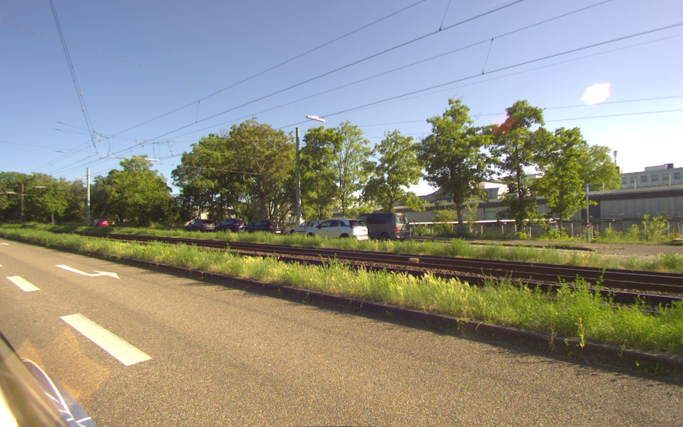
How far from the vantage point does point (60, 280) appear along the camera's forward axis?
881 centimetres

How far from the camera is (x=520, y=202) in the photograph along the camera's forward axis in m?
26.2

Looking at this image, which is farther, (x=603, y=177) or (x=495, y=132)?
(x=603, y=177)

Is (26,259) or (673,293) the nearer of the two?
(673,293)

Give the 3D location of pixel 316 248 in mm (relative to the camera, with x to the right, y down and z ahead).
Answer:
(-948, 1693, 17083)

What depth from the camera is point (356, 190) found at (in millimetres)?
37110

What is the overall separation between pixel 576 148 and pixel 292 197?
27.5 m

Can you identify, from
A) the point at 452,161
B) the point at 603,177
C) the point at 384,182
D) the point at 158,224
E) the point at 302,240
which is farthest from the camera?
the point at 603,177

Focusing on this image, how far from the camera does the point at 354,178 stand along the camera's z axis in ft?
127

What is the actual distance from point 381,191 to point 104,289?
27.6 metres

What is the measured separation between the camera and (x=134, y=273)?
978 centimetres

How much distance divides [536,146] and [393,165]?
1381 centimetres

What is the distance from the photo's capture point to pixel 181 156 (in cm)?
4713

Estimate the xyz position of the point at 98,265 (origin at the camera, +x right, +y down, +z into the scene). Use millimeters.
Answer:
(-7925, 1712, 11841)

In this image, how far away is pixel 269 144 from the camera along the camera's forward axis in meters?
38.2

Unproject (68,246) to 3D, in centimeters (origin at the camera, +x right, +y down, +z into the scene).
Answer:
(-1319, 165, 1750)

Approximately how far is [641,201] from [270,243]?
39.2 meters

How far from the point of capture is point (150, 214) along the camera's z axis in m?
67.8

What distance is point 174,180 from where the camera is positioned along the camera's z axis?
4746 cm

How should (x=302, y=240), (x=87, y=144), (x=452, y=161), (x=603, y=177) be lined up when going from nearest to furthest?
(x=302, y=240)
(x=452, y=161)
(x=87, y=144)
(x=603, y=177)

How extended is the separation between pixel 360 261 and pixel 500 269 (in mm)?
4409

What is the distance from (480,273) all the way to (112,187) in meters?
82.1

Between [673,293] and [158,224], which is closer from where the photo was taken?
[673,293]
